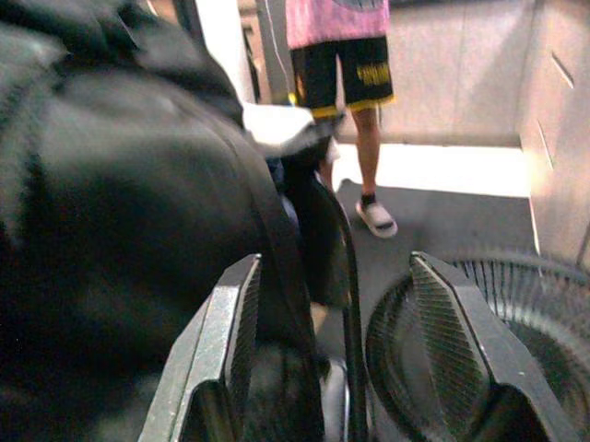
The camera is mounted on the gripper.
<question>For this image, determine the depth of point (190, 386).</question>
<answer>Maybe 0.067 meters.</answer>
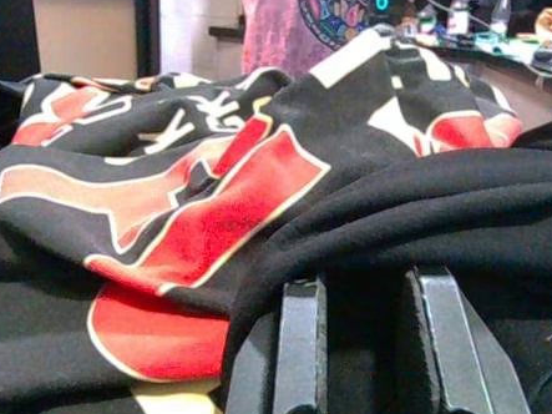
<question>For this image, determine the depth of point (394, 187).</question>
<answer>Maybe 0.092 meters.</answer>
